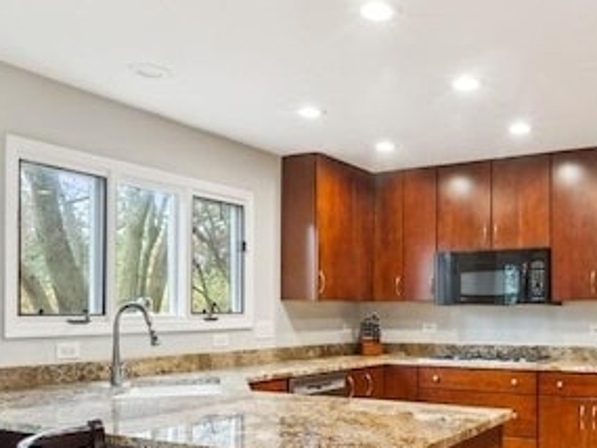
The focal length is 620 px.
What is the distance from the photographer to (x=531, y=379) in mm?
3913

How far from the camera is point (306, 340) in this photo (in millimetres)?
4954

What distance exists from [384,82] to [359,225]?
79.5 inches

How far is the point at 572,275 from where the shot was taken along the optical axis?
4.12 metres

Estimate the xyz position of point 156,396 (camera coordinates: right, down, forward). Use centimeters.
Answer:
(-56, 72, 270)

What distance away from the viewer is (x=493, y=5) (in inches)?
90.8

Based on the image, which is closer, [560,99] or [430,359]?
[560,99]

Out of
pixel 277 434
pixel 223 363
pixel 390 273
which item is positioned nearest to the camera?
pixel 277 434

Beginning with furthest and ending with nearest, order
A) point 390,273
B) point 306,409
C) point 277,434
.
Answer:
1. point 390,273
2. point 306,409
3. point 277,434

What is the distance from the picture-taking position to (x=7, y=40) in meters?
3.09

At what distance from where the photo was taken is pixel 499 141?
4.15 m

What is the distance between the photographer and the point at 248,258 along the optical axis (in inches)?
179

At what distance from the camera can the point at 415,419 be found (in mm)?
1864

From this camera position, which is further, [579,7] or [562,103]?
[562,103]

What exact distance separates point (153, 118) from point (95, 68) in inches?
29.5

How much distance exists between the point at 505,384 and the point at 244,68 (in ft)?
8.52

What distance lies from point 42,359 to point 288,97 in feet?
5.94

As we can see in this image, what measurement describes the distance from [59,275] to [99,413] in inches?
55.8

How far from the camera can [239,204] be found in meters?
4.58

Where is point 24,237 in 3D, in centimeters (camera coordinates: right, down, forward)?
(-128, 9, 344)

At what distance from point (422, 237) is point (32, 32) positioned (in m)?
2.96

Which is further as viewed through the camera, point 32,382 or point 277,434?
point 32,382

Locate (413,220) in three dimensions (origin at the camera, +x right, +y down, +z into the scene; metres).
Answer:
(0.95, -0.02, 5.00)
